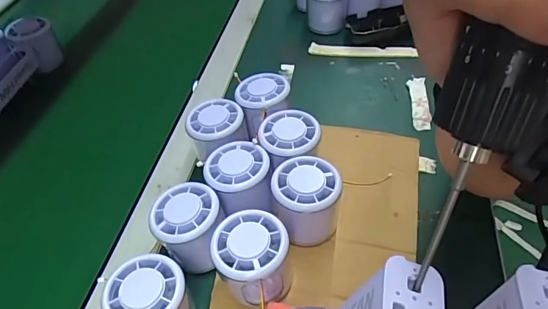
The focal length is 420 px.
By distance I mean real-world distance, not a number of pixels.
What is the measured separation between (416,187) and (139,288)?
0.27 meters

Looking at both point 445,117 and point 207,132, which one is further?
point 207,132

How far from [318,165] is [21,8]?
0.69 m

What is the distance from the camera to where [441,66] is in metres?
0.17

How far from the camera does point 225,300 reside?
342mm

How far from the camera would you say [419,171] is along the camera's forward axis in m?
0.43

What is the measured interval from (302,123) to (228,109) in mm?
78

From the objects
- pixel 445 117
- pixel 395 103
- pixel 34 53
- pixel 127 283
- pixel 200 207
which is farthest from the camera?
pixel 34 53

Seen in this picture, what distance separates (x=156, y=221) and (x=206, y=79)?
0.63m

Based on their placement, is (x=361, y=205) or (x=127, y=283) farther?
(x=361, y=205)

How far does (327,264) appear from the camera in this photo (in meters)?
0.36

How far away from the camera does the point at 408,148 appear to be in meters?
0.44

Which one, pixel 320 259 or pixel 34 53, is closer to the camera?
pixel 320 259

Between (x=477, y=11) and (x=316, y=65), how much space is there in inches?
17.28

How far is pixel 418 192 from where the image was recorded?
40.7 centimetres

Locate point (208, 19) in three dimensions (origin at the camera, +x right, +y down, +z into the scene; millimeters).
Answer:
(-226, -469, 1470)

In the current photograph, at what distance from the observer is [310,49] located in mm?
574

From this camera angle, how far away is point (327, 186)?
1.124 ft

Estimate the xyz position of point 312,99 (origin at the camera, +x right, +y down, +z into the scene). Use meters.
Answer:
(0.046, -0.066, 0.509)

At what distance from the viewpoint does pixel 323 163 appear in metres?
0.36

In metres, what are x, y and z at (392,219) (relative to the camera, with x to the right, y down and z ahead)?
(0.109, 0.060, 0.387)

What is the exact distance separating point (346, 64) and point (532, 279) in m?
0.41

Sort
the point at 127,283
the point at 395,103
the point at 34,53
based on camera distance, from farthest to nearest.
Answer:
the point at 34,53
the point at 395,103
the point at 127,283
